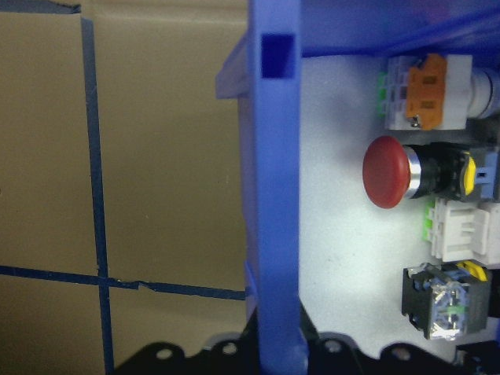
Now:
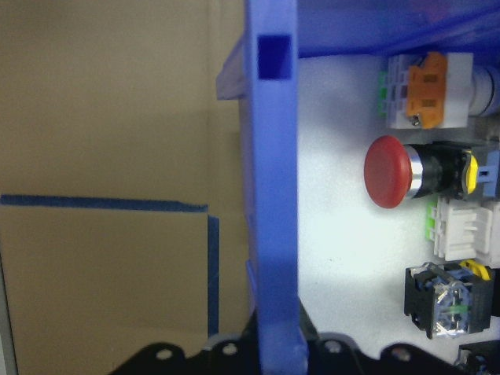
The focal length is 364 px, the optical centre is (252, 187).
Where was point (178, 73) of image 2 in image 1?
out of view
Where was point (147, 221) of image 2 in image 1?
[26, 27]
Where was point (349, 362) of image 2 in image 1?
on the gripper
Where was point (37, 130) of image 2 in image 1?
out of view
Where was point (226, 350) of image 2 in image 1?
on the gripper
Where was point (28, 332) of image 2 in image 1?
out of view
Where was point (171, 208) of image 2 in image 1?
[49, 11]
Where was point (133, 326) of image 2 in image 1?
[21, 151]
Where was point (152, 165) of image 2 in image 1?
out of view
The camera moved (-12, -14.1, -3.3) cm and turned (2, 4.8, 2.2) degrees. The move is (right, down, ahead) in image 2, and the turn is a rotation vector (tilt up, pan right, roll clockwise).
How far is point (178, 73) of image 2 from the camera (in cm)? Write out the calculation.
In image 1: out of view, so can't triangulate
Depth: about 28.5 cm
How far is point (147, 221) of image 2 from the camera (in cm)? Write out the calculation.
In image 1: (26, 27)
Lens distortion: small
With the camera's turn undone = (26, 27) rotated by (-2, -4.8, -2.2) degrees = (-21, 43)
Parallax in y = 43 - 221 = -178 px
Pixels from centre = 43 - 187 = -144 px
Depth = (focal length * move down - pixels from centre * move ahead) / parallax = (364 * (-14.1) - (-144) * (-3.3)) / (-178) = (-5132.4 - 475.2) / (-178) = -5607.6 / (-178) = 31.5 cm
